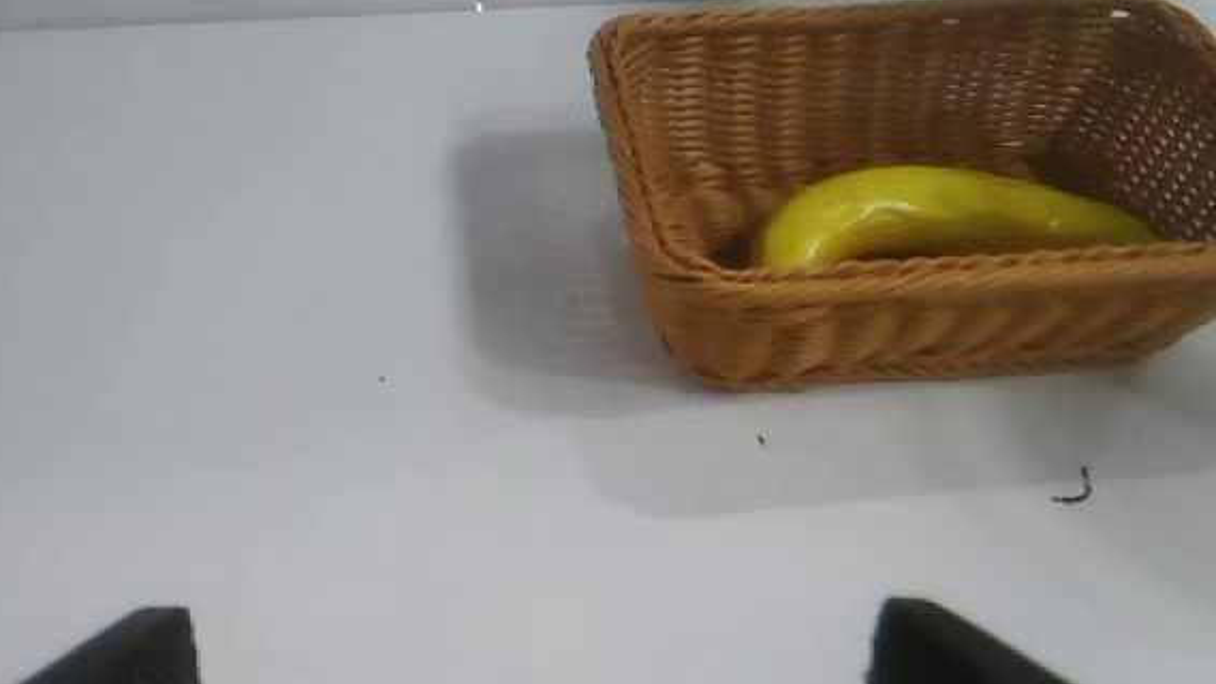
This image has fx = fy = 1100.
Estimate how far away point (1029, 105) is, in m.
0.510
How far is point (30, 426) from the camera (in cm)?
41.4
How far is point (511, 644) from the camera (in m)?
0.365
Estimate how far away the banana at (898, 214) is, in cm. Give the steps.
Actual size: about 13.9 cm
Endpoints: (765, 225), (1093, 198)
Apparent size = sqrt((1093 - 765)^2 + (225 - 198)^2) = 329 px
Distance from the camera = focal length * actual size / apparent size = 1100 * 13.9 / 329 = 46.5 cm
